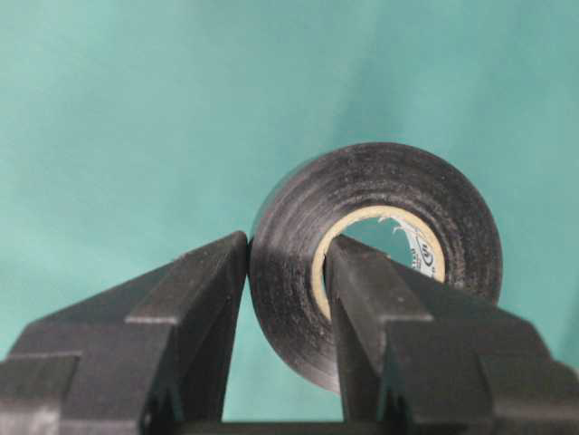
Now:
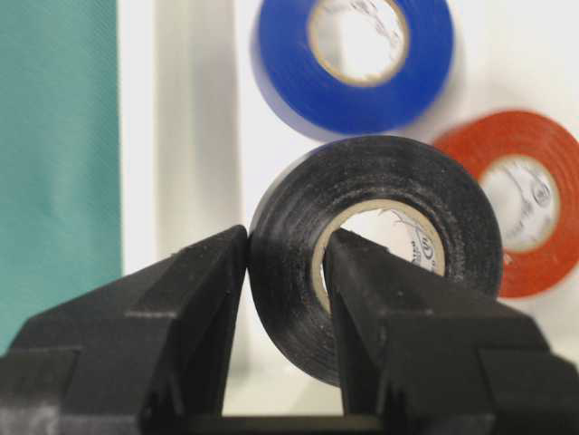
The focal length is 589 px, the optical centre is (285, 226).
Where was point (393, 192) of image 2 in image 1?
moved
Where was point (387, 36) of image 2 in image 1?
out of view
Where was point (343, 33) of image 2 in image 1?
out of view
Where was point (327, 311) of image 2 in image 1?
moved
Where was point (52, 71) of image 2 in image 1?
[551, 275]
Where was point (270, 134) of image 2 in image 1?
out of view
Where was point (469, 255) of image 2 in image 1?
moved
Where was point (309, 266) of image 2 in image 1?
moved
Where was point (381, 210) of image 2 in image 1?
moved
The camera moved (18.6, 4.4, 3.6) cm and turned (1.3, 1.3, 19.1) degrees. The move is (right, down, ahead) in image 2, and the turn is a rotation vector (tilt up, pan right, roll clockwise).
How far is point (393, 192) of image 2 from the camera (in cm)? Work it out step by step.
Same point in image 1: it moved, so can't triangulate
Estimated depth ≈ 15.1 cm
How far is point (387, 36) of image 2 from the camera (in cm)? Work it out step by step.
Same point in image 1: out of view, so can't triangulate
Estimated depth ≈ 22.4 cm
